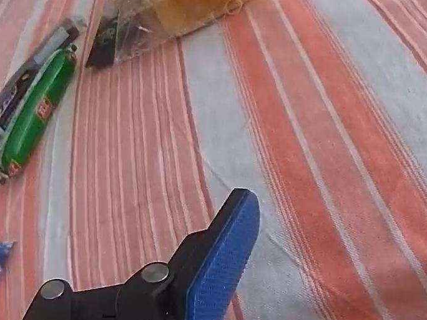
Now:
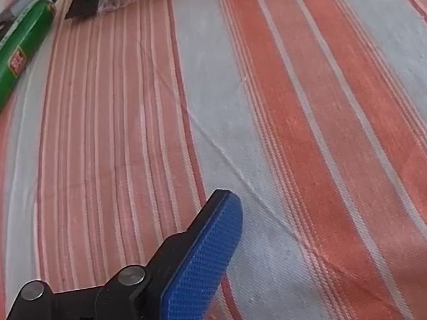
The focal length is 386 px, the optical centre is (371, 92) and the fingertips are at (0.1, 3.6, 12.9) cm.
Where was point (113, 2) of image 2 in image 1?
[128, 52]
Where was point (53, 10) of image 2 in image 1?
[74, 59]
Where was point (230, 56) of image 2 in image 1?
[236, 100]
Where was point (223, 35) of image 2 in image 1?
[229, 80]
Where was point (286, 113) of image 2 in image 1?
[287, 151]
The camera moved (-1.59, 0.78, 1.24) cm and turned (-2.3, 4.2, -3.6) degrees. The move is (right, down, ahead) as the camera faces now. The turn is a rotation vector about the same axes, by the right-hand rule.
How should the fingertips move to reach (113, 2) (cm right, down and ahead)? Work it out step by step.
Match in image 1: (128, 52)
Lens distortion: too large to triangulate
Estimated depth ~ 16.5 cm
Right of the camera ~ -13.5 cm
Down from the camera ~ -4.7 cm
Offset = (right, down, depth) - fingertips = (-13.5, -4.7, 16.5) - (0.1, 3.6, 12.9) = (-13.6, -8.3, 3.6) cm
If I closed now, would that point be between the fingertips? no
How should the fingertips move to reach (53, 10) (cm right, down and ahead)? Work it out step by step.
Match in image 1: (74, 59)
Lens distortion: too large to triangulate
Estimated depth ~ 17.4 cm
Right of the camera ~ -19.6 cm
Down from the camera ~ -5.1 cm
Offset = (right, down, depth) - fingertips = (-19.6, -5.1, 17.4) - (0.1, 3.6, 12.9) = (-19.7, -8.7, 4.5) cm
If I closed now, would that point be between the fingertips? no
